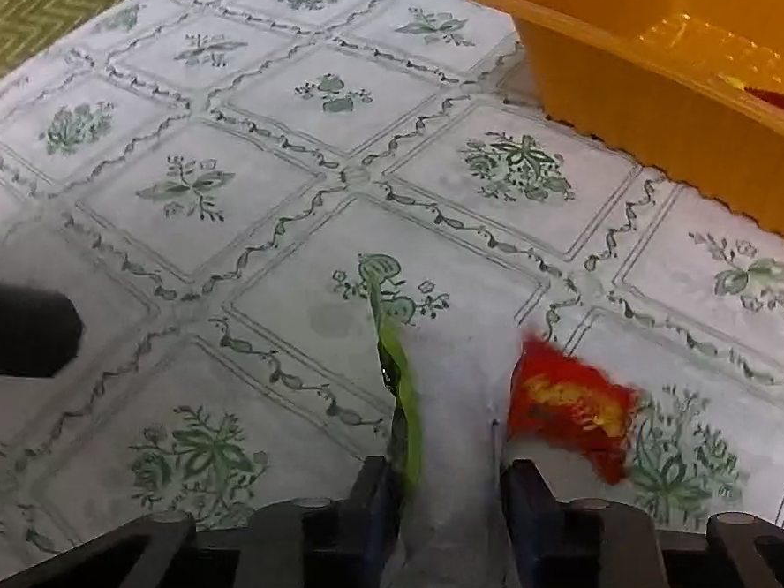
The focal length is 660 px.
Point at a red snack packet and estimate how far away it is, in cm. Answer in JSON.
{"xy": [565, 401], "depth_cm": 17.3}
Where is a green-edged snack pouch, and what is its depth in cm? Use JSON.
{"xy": [403, 448], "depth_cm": 13.4}
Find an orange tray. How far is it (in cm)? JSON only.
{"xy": [649, 18], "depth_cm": 34.4}
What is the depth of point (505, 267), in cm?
22.7
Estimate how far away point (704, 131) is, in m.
0.225
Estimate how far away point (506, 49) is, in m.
0.327
